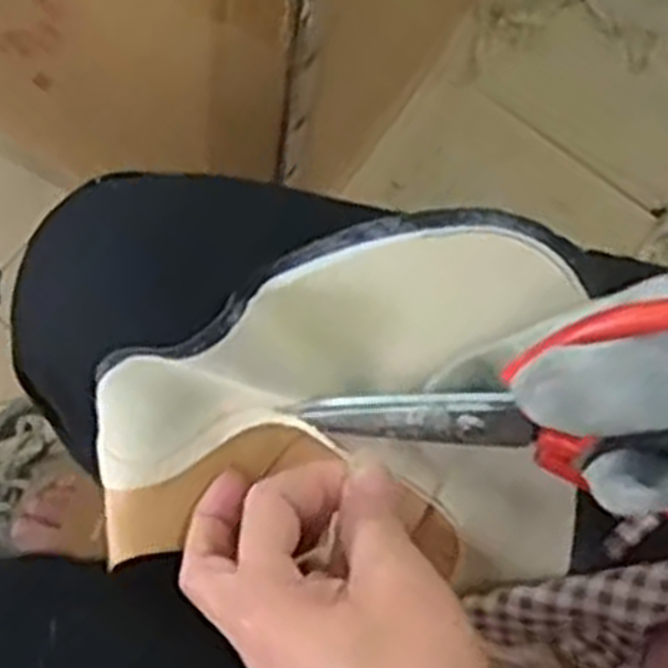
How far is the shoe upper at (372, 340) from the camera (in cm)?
39.3
